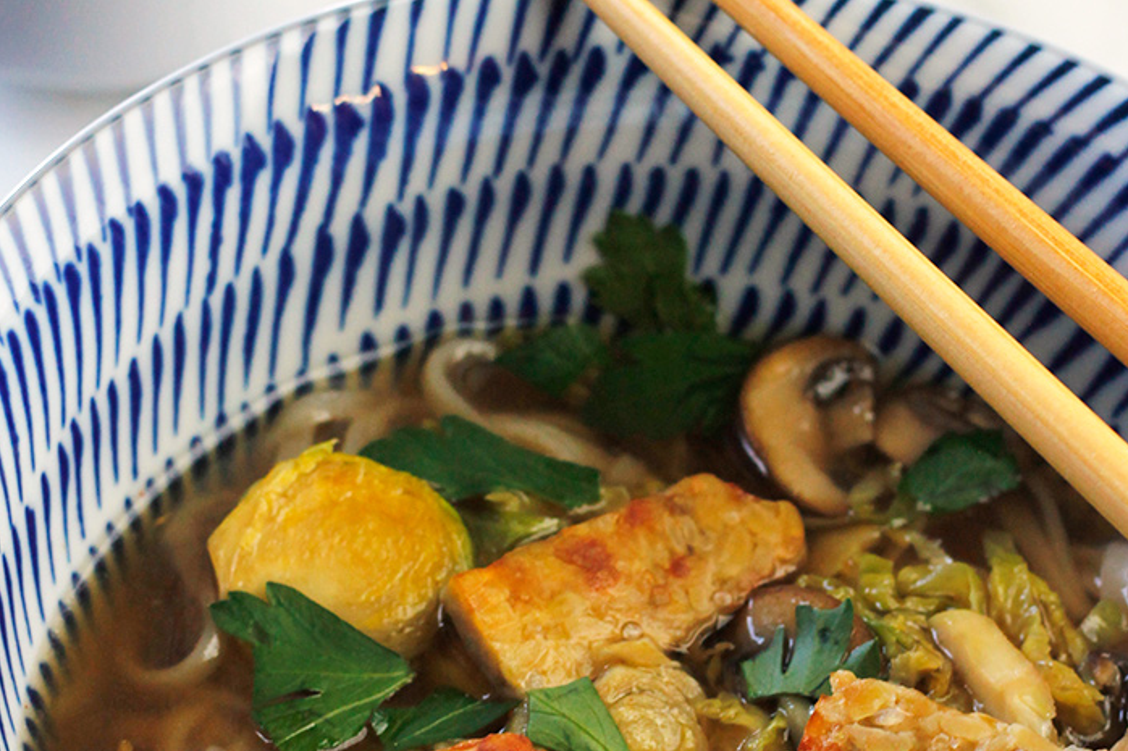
- What distance is there between the halved brussels sprout @ (346, 541) and the spot at (453, 280)? (in cm) A rough figure will do.
- about 5 centimetres
- What distance is the halved brussels sprout @ (346, 541) from the camera at? (in cm) A rough figure will do.
- about 36 centimetres
- Tell me how far into the scene the spot at (810, 562) sits, measured from the camera. (in cm) A rough figure will do.
- about 37 centimetres
- How much distance separates the camera from the spot at (590, 748)? (in cm) A rough figure will do.
- about 34 centimetres
- Judging from the image, how far is the spot at (810, 562) from the spot at (590, 748)? (in cm) A rough figure will do.
- about 4 centimetres
- Tell me how far into the scene the spot at (648, 414) sits, measured from the camera. (in cm) A rough figure will do.
- about 38 centimetres
- Depth reading at the spot at (453, 280)? (in cm) A rough figure will do.
- about 39 centimetres
